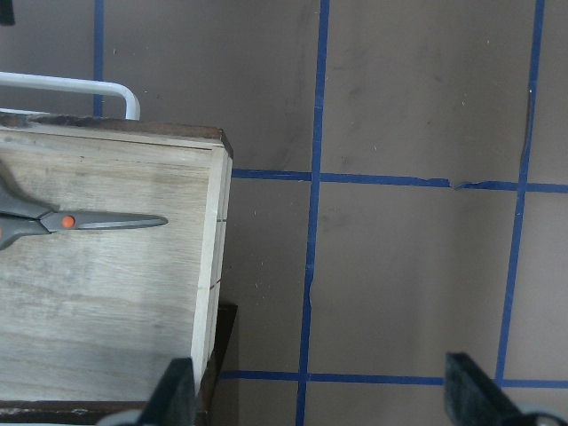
In this camera frame, the fingers aim at the scissors once they move up.
The off-center distance of the scissors from the gripper centerline is 23 centimetres left.
For the fingertips to be even with the scissors, the arm must advance 19 centimetres.
